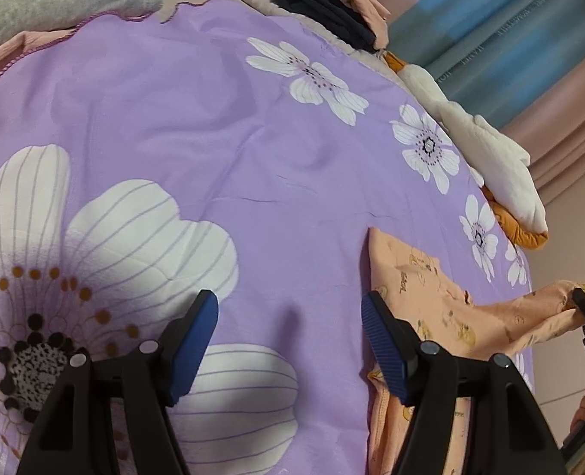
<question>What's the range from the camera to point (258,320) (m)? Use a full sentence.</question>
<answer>The z-distance from the camera to point (258,320) is 0.136 meters.</answer>
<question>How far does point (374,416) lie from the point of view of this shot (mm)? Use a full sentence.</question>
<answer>Point (374,416) is at a depth of 142 millimeters.</answer>
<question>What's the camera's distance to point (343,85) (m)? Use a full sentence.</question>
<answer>Point (343,85) appears at a camera distance of 0.455 meters.</answer>
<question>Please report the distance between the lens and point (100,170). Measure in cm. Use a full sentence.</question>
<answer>From the viewpoint of this photo, point (100,170) is 11.3 centimeters away.</answer>
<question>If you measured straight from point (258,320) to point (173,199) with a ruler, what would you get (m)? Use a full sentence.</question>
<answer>The distance separating point (258,320) and point (173,199) is roughly 0.083 meters.</answer>
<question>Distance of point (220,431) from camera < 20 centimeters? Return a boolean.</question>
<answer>True</answer>
